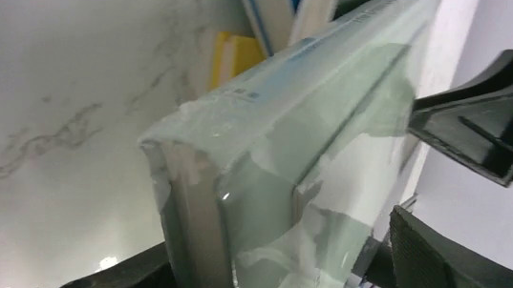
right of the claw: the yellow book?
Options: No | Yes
No
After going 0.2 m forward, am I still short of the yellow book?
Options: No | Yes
No
